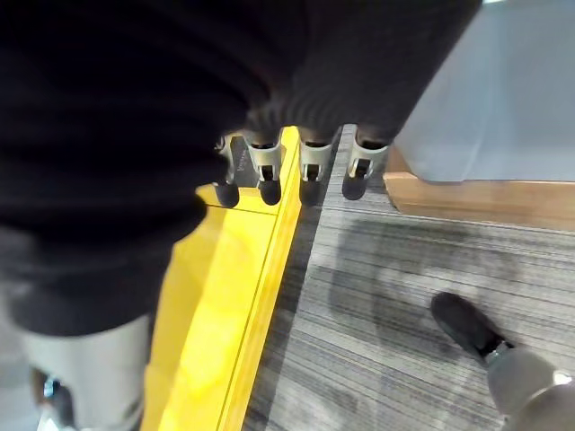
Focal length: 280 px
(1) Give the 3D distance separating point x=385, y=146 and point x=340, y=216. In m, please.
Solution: 0.546
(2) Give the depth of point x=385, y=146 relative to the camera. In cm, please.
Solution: 14.7
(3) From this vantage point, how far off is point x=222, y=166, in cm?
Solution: 7.3
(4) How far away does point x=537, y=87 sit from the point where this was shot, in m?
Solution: 0.232
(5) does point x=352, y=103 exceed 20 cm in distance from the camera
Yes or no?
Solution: No.
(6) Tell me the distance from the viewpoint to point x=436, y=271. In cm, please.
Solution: 54.8
